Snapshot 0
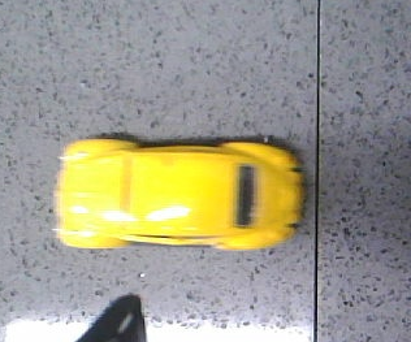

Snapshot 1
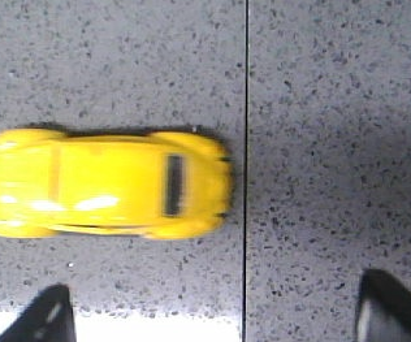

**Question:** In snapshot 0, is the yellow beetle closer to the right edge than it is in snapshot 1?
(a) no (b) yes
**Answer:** (b) yes

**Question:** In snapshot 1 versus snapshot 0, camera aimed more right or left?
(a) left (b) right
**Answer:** (b) right

